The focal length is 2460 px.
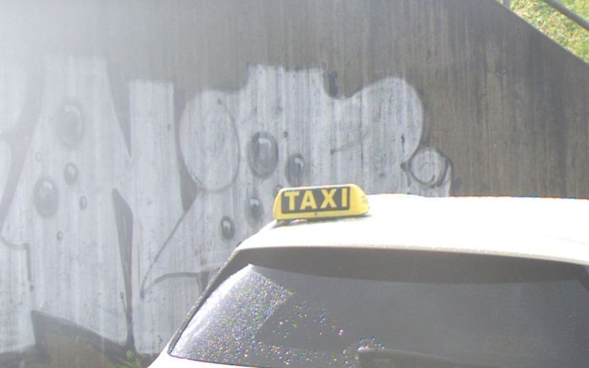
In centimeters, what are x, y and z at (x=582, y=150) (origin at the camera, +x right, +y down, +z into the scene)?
(220, -25, 1888)

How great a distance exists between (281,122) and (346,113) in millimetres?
669

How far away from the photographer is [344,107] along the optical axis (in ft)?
55.9

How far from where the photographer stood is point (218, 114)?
16039mm

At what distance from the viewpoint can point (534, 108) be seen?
60.7 feet

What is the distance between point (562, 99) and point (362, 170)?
2.41 metres

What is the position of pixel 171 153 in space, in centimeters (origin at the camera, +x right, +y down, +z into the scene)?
(-78, -19, 1559)

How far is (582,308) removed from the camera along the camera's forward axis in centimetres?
641

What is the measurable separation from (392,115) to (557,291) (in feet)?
35.6

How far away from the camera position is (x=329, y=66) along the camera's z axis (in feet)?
55.4

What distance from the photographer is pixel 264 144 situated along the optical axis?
53.7 ft

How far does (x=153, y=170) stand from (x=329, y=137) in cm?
180

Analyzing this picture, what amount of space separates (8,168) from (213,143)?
77.8 inches

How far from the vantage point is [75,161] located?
14.9 metres

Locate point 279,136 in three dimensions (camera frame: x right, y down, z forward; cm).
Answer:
(-10, -32, 1642)

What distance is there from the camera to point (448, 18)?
17.9 metres

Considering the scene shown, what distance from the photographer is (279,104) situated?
16413 millimetres
